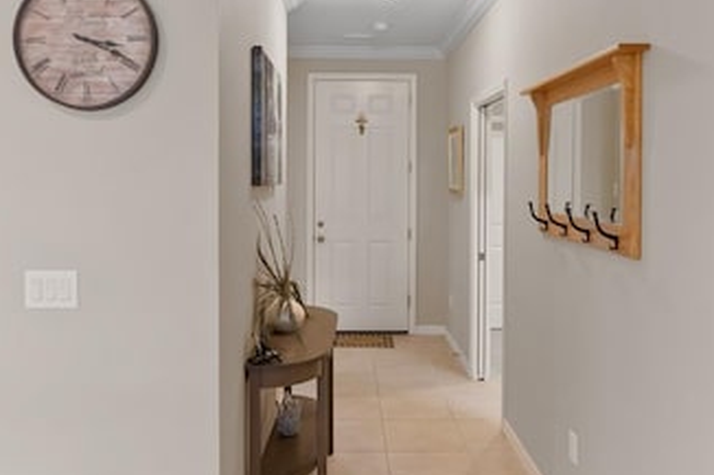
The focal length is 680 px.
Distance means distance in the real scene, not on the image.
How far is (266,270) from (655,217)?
5.96 ft

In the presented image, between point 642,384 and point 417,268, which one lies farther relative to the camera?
point 417,268

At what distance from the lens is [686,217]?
174 cm

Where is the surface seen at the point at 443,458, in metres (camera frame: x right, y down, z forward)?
(0.43, 1.09, 3.47)

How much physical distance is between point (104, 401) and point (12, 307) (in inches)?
15.5

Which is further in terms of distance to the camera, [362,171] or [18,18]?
[362,171]

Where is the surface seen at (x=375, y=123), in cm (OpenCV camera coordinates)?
(16, -101, 586)

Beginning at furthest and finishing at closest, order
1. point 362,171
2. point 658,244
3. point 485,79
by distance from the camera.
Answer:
point 362,171, point 485,79, point 658,244

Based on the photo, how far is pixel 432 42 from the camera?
5520 mm

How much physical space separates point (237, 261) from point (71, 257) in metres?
0.57

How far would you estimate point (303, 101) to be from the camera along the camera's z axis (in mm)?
5779

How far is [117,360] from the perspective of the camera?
6.78 feet

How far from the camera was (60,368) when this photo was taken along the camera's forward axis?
2.07m

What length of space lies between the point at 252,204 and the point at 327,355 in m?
0.70

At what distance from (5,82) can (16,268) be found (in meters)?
0.56

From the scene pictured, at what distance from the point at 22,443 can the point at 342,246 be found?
13.1 feet

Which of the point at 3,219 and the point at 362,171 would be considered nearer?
the point at 3,219

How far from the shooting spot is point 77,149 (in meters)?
2.01

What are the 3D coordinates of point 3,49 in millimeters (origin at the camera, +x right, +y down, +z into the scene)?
(-1050, -563, 1980)

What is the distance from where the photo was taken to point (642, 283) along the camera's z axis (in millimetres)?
1996

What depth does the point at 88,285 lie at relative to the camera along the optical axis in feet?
6.73

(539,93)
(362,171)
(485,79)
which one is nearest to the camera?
(539,93)

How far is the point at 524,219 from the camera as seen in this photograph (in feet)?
10.8
